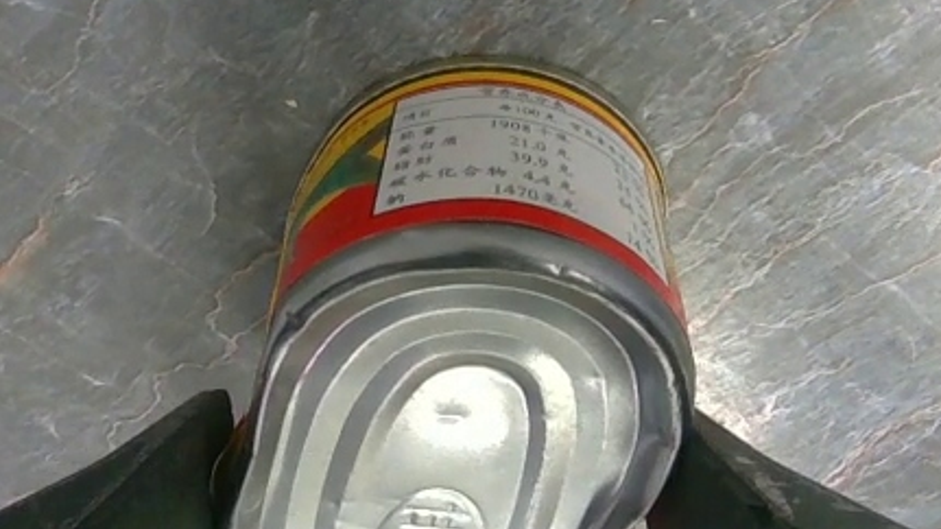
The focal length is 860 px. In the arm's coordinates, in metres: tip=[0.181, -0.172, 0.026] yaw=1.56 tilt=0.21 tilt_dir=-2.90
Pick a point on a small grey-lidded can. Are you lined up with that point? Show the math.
Small grey-lidded can: pixel (468, 418)
Going straight down, the gripper lands at: (436, 357)
Offset right in the picture ≈ 0.007 m
Offset up in the picture ≈ 0.032 m, after correcting for the viewing angle (in raw pixels, the point is below the landing spot)
Picture right, in the arm's axes = (cos(yaw), sin(yaw)) = (cos(1.56), sin(1.56)) = (0.011, 1.000)
Picture up, in the arm's axes = (-sin(yaw), cos(yaw)) = (-1.000, 0.011)
Move = offset right × picture right + offset up × picture up = 0.007 × (0.011, 1.000) + 0.032 × (-1.000, 0.011) = (-0.032, 0.007) m
Target = tip + move = (0.181, -0.172) + (-0.032, 0.007) = (0.149, -0.165) m
Length of the move = √((-0.032)² + 0.007²) = 0.033 m
Lined up (within 0.02 m)? 0.033 ≥ 0.02, so no
